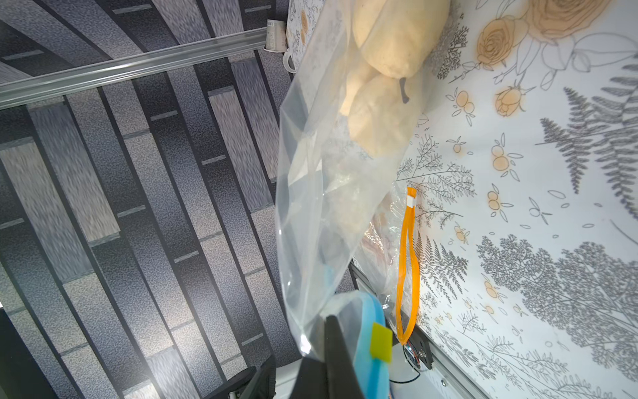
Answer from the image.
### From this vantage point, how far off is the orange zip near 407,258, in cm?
38.2 centimetres from the camera.

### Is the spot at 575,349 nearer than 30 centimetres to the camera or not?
yes

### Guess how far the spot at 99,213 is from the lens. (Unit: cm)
It's about 63.3 centimetres away.

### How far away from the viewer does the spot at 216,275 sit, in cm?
That's 71.3 centimetres.

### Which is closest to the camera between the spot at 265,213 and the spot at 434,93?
Going with the spot at 434,93.

